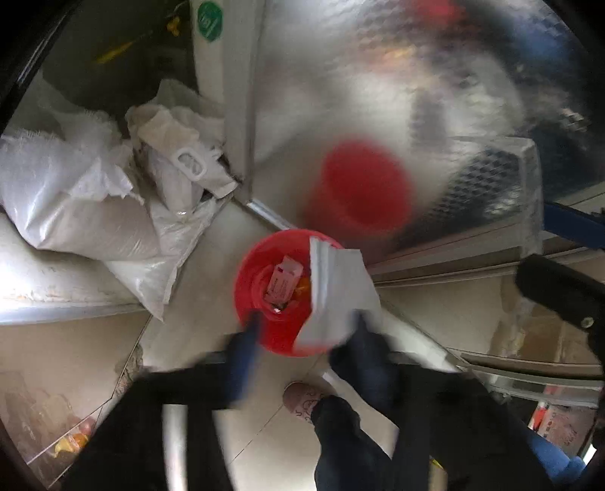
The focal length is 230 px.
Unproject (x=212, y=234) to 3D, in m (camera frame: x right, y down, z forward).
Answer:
(-0.259, -0.051, 0.602)

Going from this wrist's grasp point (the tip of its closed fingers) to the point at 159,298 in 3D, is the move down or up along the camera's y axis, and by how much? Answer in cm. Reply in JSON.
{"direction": "down", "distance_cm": 6.3}

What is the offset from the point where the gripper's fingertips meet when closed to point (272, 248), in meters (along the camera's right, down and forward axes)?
(-0.066, -0.044, 0.324)

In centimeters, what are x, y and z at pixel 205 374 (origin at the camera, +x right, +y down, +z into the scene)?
(-3.5, 4.3, 6.8)

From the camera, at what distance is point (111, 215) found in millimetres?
239

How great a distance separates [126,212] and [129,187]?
104mm

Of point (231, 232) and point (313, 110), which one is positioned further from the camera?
point (231, 232)

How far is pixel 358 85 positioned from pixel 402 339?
716 millimetres

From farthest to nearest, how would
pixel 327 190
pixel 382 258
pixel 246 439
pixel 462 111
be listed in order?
pixel 246 439 > pixel 382 258 > pixel 327 190 > pixel 462 111

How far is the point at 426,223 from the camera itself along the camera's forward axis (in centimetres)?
25.3

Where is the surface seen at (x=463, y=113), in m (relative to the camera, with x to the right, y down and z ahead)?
(0.115, -0.102, 0.116)

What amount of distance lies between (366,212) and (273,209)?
0.267 m

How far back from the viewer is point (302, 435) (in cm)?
56.1

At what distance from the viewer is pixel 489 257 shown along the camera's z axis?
213mm

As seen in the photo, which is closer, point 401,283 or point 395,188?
point 395,188

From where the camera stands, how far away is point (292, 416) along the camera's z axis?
56.7 cm

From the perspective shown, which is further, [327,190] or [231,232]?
[231,232]

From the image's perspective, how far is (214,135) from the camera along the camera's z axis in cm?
32.9

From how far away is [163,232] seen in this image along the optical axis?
16.36 inches

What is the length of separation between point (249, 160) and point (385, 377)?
38.5cm

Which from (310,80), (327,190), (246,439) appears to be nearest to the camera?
(310,80)

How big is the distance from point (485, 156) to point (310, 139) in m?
0.193

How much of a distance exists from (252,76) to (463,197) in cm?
25.0

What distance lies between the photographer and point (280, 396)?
57.2cm

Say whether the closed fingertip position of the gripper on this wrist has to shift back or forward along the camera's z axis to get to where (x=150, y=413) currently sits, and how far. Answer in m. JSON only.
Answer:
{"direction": "back", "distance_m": 0.085}

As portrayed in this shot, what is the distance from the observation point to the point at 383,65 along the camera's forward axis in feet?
0.404

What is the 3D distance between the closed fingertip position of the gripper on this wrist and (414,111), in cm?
17.3
